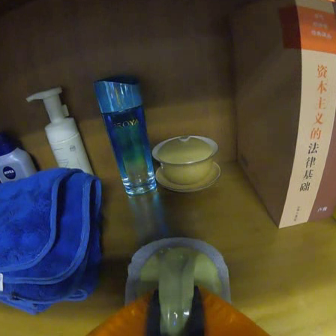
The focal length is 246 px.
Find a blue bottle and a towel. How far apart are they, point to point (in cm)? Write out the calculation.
Blue bottle: at (128, 136), depth ≈ 30.5 cm
Towel: at (32, 236), depth ≈ 20.1 cm
Offset across the image ≈ 15.1 cm
Depth offset = 30.5 - 20.1 = 10.4 cm
Straight-line distance = √(offset across the image² + depth offset²) = √(15.1² + 10.4²) = 18.3 cm
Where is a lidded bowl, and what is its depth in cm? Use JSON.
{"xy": [185, 162], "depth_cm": 30.5}
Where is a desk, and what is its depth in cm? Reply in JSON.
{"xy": [313, 276], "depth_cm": 20.7}
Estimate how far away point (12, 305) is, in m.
0.196
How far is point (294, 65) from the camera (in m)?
0.153
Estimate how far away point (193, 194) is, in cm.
34.6
